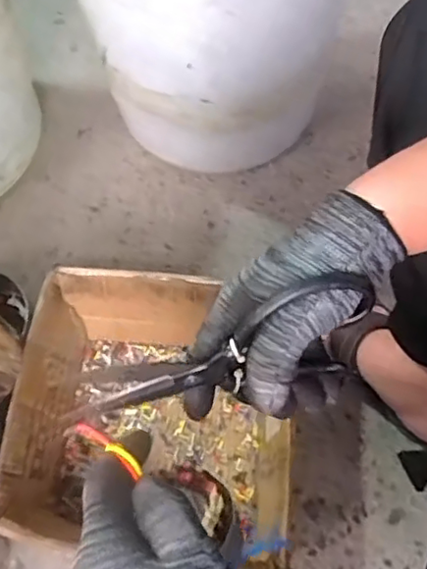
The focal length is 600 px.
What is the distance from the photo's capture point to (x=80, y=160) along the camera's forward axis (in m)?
0.975

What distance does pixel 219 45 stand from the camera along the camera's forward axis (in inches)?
25.12

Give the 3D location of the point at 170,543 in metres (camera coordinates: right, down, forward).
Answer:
(-0.022, 0.122, 0.322)

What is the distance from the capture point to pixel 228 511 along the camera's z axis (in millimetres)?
501

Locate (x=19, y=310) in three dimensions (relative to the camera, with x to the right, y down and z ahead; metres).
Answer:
(-0.248, 0.030, 0.778)

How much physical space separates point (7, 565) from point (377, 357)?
1.607 feet

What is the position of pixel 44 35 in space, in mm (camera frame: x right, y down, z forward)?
(-333, -488, 1104)

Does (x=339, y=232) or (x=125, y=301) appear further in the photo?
(x=125, y=301)

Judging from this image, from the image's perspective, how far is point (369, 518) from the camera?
2.556 ft

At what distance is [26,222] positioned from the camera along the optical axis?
0.929 meters

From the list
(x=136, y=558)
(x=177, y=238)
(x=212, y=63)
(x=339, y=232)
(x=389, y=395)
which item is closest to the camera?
(x=136, y=558)

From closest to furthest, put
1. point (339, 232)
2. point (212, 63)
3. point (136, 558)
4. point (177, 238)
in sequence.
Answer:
point (136, 558), point (339, 232), point (212, 63), point (177, 238)

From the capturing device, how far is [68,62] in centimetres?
107.0

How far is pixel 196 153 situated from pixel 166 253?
159 mm

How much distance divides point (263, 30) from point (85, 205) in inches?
17.24

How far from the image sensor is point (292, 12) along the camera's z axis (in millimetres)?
622

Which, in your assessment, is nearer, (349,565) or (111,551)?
(111,551)

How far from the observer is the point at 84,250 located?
916 mm

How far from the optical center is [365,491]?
2.596ft

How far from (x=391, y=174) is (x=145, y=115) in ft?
1.696

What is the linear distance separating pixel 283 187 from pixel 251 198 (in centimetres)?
5.6

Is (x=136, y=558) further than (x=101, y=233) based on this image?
No

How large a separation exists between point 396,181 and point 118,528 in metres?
0.249
